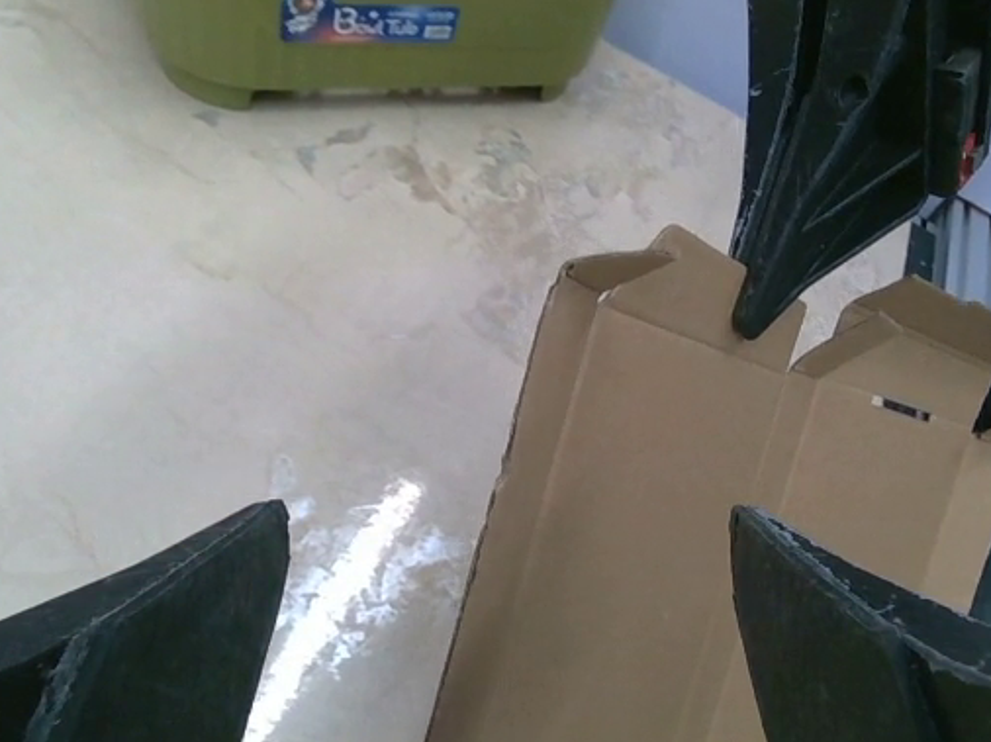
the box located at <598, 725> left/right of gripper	right
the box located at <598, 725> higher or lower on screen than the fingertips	lower
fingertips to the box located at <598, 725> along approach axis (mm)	5
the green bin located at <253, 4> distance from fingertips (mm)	436
